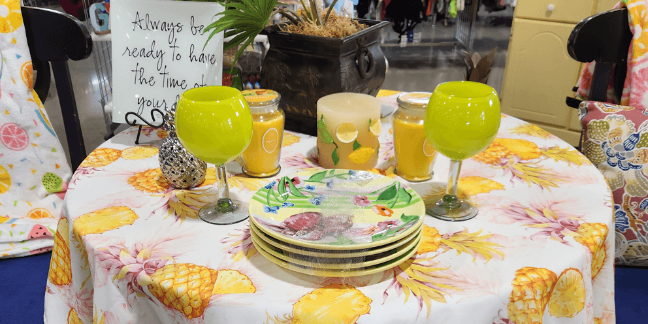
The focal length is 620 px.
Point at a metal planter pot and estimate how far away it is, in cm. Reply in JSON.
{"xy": [321, 70], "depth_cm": 113.6}
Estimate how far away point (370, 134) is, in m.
1.018
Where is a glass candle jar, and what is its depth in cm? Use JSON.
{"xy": [412, 138], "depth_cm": 99.0}
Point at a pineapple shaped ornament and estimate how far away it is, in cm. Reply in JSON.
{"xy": [179, 158], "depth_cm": 96.4}
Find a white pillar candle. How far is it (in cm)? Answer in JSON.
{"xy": [348, 130], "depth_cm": 100.8}
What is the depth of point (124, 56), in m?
1.152
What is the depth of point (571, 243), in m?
0.821
